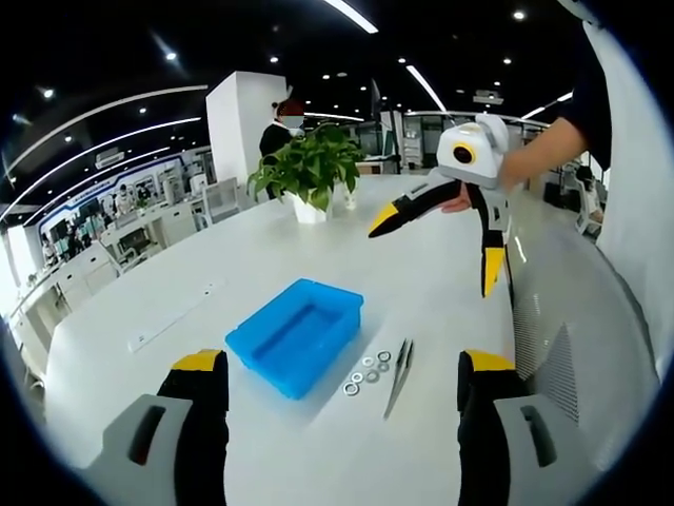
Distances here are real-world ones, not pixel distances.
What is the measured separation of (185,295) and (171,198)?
10.133 ft

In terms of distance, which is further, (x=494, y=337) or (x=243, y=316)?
(x=243, y=316)

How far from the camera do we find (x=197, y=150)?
462.9cm

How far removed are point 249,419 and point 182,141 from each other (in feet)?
21.243

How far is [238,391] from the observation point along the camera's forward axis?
0.741ft

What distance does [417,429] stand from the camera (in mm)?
168

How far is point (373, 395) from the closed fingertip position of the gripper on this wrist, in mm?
149

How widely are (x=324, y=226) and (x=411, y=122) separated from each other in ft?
18.503

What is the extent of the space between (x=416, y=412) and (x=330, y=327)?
0.596 feet

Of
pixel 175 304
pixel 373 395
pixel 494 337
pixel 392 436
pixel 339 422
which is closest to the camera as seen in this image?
pixel 392 436

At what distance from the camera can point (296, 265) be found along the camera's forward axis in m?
0.520

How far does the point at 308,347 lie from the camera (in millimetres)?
293

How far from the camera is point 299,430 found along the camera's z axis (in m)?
0.181

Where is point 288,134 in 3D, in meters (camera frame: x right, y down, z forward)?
(-0.391, -0.874, 1.434)

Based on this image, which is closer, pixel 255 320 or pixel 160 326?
pixel 255 320

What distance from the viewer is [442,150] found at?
0.215m

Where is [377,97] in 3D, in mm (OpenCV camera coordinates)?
(314, -1358, 1574)

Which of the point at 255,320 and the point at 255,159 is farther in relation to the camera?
the point at 255,159

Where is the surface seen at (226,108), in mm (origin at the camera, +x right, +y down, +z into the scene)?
(-1780, -2265, 2577)

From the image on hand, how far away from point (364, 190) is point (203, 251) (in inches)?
36.24

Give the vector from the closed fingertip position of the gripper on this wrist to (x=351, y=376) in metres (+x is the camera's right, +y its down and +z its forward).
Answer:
(0.009, 0.093, 0.129)

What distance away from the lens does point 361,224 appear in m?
0.726

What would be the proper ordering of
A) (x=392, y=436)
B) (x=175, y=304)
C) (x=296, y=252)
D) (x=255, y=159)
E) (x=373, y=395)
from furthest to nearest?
1. (x=255, y=159)
2. (x=296, y=252)
3. (x=175, y=304)
4. (x=373, y=395)
5. (x=392, y=436)

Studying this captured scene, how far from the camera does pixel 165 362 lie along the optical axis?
25.4 centimetres

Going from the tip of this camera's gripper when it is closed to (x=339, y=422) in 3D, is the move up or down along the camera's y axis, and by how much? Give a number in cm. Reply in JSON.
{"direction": "down", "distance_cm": 12.3}

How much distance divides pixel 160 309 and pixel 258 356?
32.8 cm

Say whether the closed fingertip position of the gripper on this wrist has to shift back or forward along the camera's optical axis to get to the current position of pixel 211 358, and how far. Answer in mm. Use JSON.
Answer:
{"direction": "back", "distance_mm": 30}
